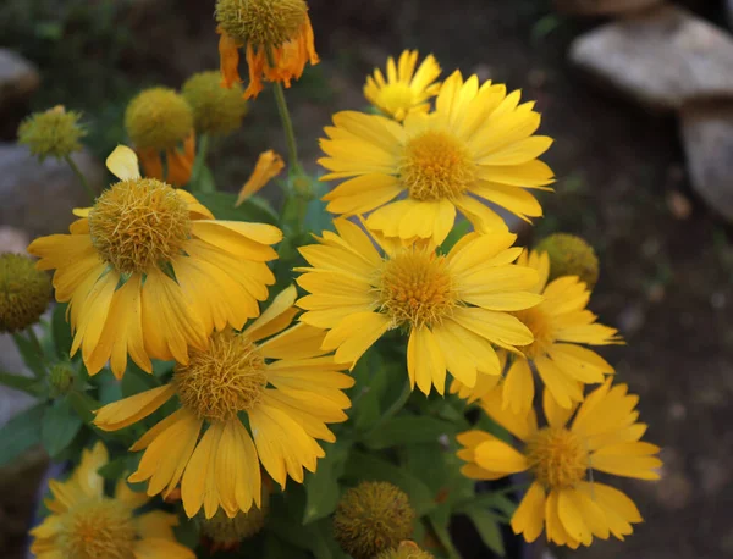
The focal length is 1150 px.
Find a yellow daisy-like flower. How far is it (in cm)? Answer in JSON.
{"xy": [219, 402], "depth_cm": 32.7}
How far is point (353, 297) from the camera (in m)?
0.330
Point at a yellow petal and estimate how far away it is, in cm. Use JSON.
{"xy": [132, 408], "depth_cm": 31.9}
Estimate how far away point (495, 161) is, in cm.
35.6
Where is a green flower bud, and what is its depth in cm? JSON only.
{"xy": [158, 119], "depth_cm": 39.4}
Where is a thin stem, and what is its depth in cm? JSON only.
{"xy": [286, 121], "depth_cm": 35.6}
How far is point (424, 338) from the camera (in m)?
0.322
